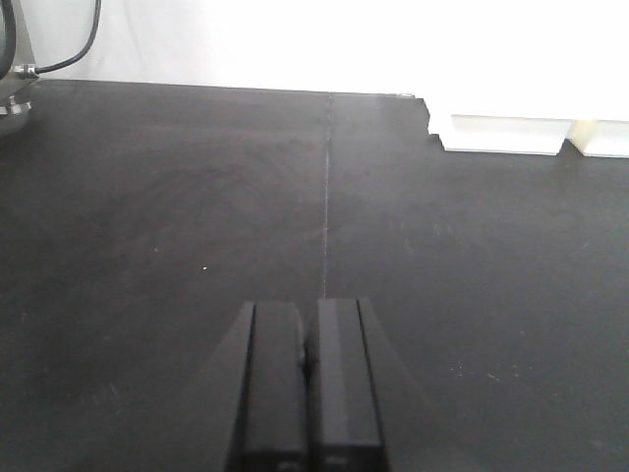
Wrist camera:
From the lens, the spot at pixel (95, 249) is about 0.390 m away.
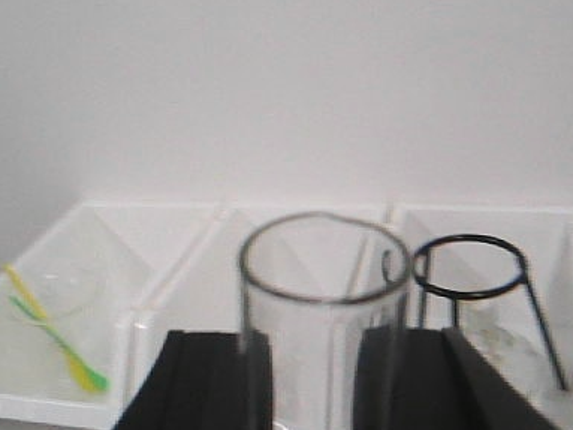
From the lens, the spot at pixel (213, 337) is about 0.116 m away.
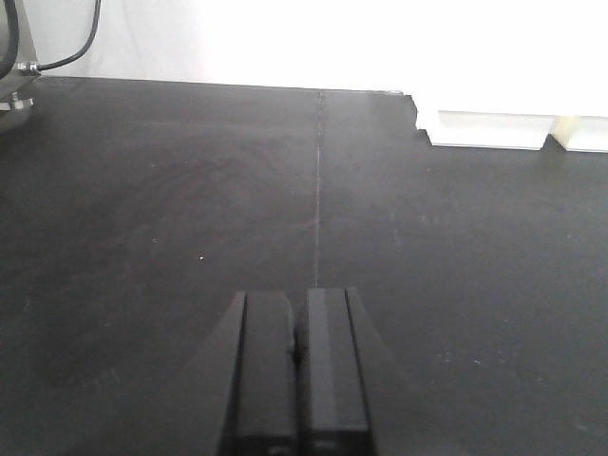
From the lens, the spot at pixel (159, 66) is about 0.749 m away.
